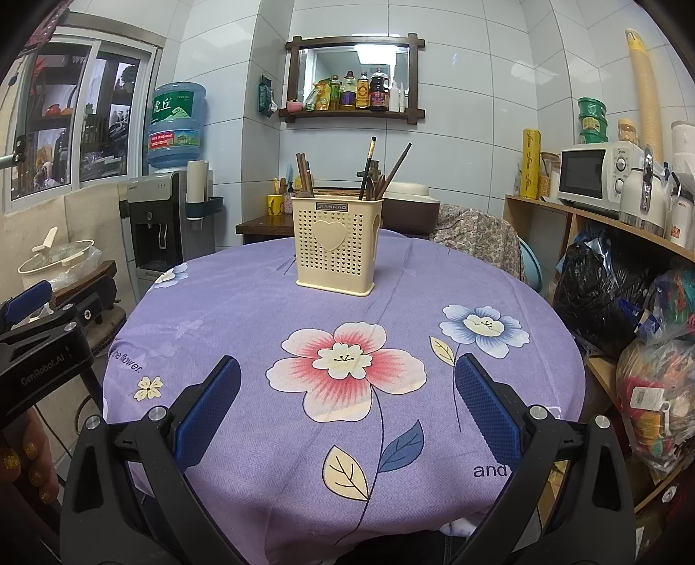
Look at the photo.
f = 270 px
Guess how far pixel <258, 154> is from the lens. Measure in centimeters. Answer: The depth is 114.2 centimeters.
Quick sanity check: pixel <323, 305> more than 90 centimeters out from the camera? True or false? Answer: false
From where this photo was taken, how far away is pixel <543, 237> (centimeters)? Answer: Roughly 112.1 centimeters.
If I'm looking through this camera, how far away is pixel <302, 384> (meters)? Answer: The camera is 0.247 meters from pixel <302, 384>.
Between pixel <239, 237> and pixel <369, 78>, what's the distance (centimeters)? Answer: That's roughly 105.1 centimeters.
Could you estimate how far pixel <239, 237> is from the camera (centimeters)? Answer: Roughly 114.0 centimeters from the viewpoint.
